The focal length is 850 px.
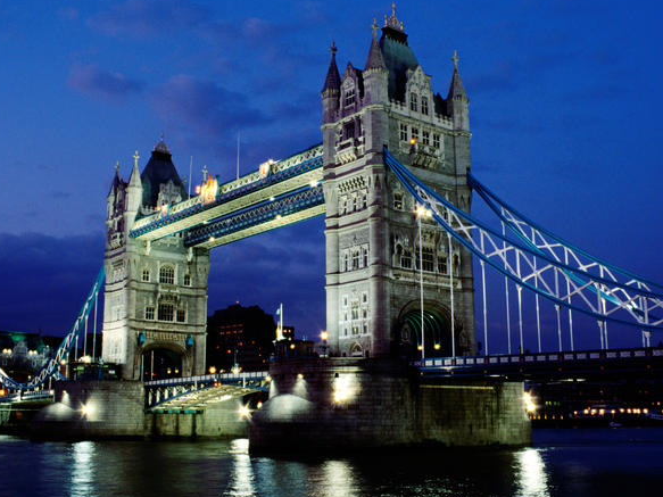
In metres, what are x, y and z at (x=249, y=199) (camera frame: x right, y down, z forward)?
(-7.45, -4.45, 76.81)

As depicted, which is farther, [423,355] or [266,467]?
[423,355]

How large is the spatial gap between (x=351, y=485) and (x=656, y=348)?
18732 mm

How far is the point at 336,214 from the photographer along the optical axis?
64.5 meters

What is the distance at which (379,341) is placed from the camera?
58839mm

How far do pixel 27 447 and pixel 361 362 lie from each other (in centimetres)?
3422

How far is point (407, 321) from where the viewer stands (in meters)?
63.9

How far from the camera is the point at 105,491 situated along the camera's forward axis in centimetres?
3684

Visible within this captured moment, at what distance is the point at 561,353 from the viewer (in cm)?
4844

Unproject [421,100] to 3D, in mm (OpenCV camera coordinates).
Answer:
(6950, -11438, 65477)

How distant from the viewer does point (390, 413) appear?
5402cm

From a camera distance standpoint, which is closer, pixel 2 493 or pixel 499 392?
pixel 2 493

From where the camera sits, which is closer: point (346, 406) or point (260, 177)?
point (346, 406)

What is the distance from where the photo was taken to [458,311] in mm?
64474

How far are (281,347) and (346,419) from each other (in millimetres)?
9922

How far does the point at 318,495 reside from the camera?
34.3 m

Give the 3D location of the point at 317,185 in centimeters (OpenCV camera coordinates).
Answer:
(-115, -529, 7150)

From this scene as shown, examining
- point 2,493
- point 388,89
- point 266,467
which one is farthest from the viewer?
point 388,89

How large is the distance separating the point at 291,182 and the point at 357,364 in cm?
2211

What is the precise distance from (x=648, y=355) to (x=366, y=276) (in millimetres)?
21518

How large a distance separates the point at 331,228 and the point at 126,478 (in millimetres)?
27355

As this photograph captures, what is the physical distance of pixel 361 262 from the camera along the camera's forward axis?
2433 inches

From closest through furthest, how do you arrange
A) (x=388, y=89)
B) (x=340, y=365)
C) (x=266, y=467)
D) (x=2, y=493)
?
1. (x=2, y=493)
2. (x=266, y=467)
3. (x=340, y=365)
4. (x=388, y=89)
